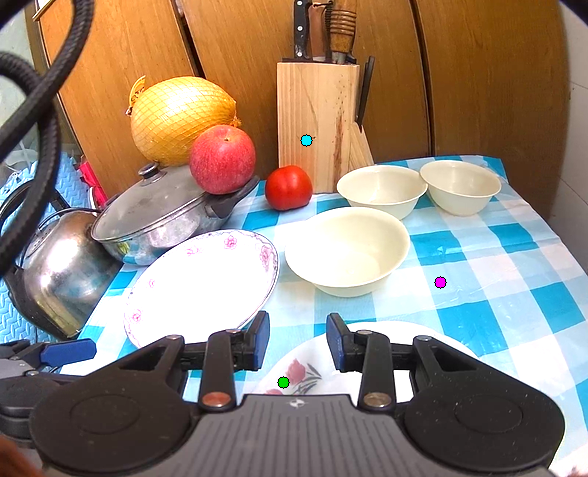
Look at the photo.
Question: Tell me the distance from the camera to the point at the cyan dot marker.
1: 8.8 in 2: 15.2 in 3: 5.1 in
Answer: 2: 15.2 in

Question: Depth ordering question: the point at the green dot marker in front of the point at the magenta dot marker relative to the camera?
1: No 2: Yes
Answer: 2: Yes

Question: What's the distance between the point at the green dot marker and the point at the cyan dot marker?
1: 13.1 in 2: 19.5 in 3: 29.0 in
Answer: 1: 13.1 in

